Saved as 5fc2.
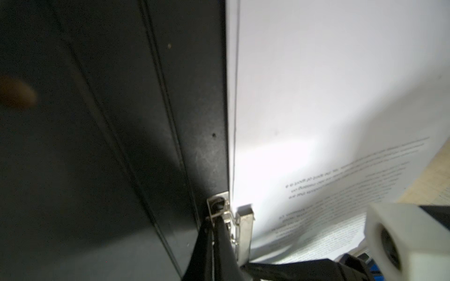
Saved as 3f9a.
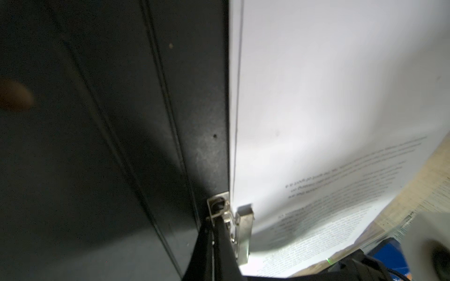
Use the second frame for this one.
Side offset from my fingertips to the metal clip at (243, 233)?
right: 0.7 in
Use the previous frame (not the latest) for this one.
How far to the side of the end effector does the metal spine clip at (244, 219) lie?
right: 0.7 in
